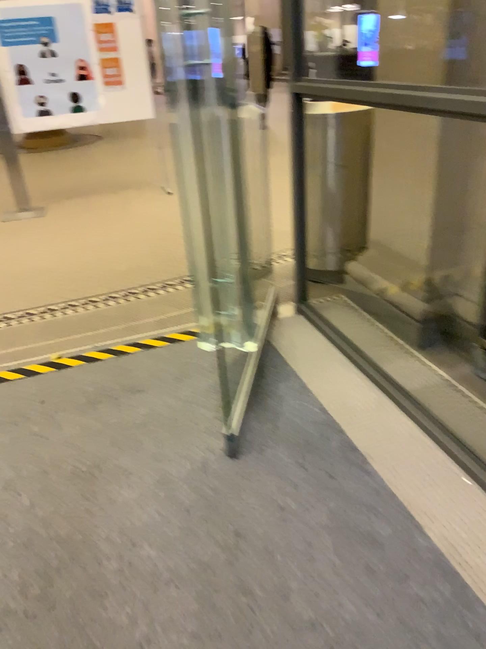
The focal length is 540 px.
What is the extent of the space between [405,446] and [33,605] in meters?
1.29

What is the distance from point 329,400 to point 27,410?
1289mm

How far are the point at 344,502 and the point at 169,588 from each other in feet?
1.96

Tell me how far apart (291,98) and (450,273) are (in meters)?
1.10

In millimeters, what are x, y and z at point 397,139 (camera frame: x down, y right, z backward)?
(-822, 719, -2479)

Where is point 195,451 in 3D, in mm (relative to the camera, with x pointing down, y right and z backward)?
(496, -174, -1991)

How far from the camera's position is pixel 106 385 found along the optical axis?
2.44m

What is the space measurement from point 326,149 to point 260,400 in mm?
1523

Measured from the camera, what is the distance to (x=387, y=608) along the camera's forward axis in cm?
138

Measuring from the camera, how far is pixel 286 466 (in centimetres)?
188

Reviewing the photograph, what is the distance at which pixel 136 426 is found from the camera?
216 cm

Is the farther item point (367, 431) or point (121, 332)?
point (121, 332)

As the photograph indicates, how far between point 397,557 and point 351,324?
1437mm

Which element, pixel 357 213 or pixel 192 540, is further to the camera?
pixel 357 213

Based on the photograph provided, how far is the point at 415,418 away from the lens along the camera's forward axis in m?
2.04

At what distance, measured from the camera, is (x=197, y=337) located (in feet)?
9.07

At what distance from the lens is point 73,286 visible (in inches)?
140

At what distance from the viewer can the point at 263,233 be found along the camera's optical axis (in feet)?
10.3

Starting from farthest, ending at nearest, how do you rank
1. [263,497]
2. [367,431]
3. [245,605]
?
[367,431] > [263,497] > [245,605]

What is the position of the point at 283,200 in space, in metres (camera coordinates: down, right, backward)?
(-0.66, 0.24, -3.03)

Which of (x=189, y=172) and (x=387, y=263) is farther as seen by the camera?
(x=387, y=263)

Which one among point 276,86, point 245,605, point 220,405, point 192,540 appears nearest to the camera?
point 245,605

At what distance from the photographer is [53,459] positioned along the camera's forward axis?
202 centimetres
